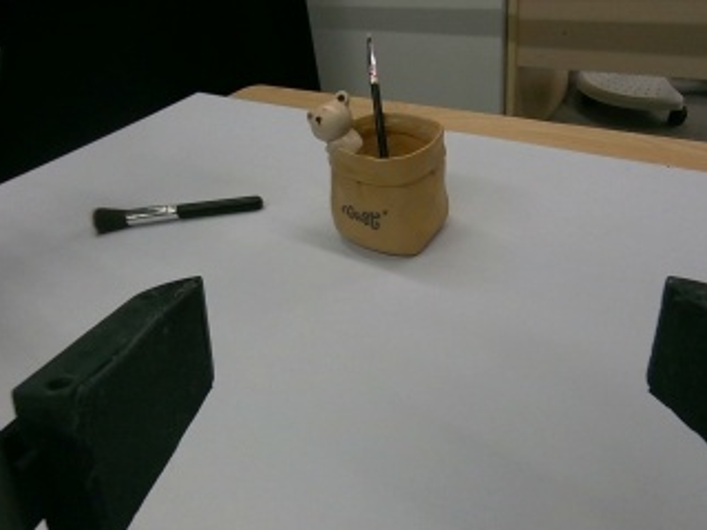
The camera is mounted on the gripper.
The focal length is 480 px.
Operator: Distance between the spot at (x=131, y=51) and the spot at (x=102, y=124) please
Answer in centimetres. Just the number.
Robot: 20.1
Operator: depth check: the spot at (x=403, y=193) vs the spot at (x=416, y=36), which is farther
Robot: spot at (x=416, y=36)
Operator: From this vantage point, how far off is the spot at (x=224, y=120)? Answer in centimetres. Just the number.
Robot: 59.8
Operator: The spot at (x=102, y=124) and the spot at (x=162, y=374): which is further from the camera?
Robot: spot at (x=102, y=124)
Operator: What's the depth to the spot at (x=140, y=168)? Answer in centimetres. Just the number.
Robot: 52.6
